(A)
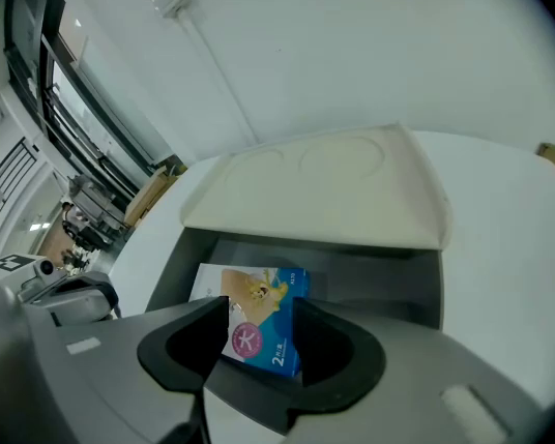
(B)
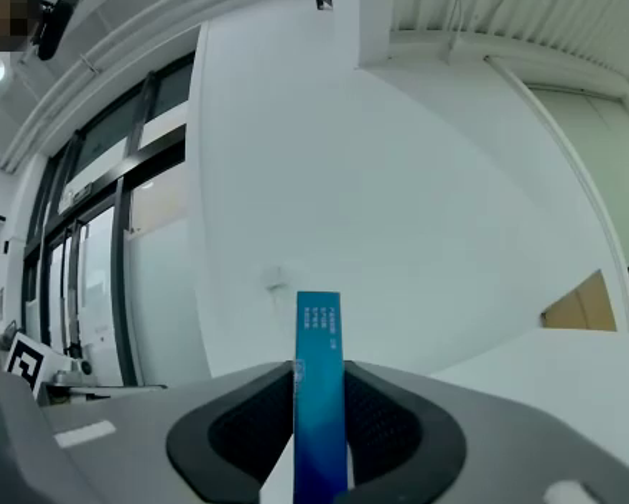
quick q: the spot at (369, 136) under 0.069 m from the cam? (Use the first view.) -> no
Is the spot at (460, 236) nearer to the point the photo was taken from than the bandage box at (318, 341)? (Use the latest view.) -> no
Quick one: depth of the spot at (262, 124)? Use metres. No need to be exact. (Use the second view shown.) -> 1.11 m
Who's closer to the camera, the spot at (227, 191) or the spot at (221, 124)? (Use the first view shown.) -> the spot at (227, 191)
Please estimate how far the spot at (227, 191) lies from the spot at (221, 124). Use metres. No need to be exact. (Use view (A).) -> 0.42 m
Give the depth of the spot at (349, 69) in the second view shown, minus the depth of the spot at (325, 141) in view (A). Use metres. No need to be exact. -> 1.02 m
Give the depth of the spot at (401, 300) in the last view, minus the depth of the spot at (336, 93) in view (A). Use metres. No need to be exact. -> 0.47 m
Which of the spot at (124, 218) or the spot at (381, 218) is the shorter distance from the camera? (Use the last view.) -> the spot at (381, 218)
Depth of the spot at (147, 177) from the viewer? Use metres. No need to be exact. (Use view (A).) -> 1.30 m
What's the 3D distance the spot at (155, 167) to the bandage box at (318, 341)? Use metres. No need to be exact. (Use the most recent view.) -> 2.20 m
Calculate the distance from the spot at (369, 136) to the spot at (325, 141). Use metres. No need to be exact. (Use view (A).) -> 0.05 m
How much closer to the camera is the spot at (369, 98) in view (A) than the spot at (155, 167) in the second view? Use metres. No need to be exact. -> 1.30 m
